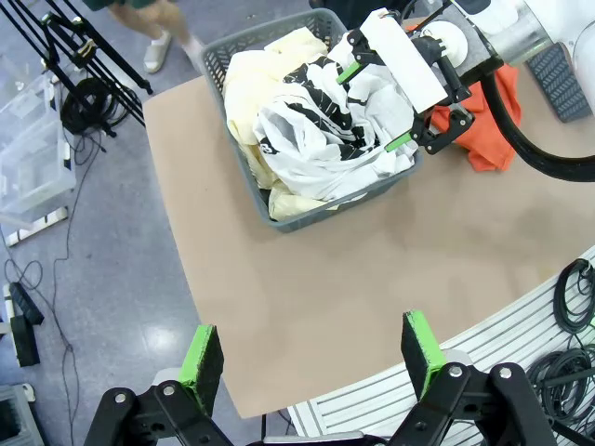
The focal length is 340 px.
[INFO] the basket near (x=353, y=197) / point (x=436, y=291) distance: 22.2 cm
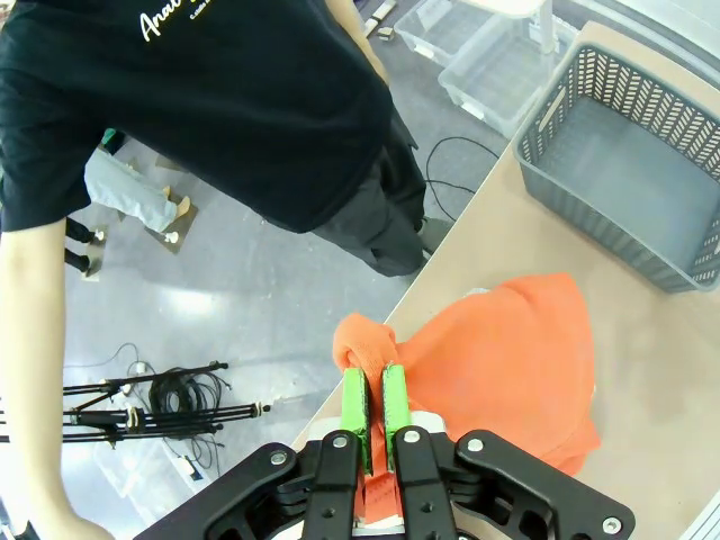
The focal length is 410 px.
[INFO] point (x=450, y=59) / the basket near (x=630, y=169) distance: 121.0 cm
